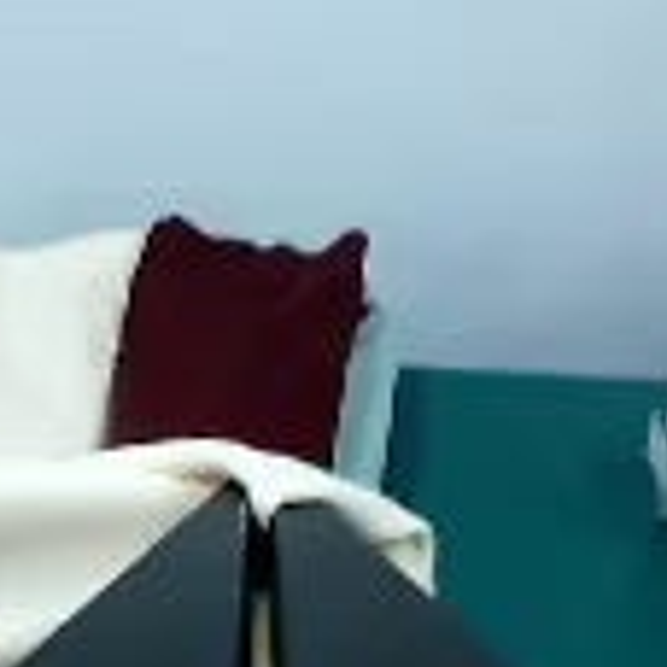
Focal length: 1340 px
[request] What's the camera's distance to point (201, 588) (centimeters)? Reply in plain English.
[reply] Along the camera's viewing axis, point (201, 588) is 13.0 cm out.
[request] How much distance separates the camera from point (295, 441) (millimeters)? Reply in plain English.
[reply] In this image, the depth of point (295, 441) is roughly 1013 mm.
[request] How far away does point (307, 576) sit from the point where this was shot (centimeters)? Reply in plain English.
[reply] Point (307, 576) lies at roughly 13.4 cm from the camera.
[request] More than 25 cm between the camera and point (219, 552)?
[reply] No.
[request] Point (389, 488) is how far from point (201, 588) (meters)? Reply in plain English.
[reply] Going straight from point (201, 588) to point (389, 488) covers 0.909 m.
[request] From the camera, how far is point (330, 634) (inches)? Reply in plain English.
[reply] Point (330, 634) is at a depth of 4.7 in.
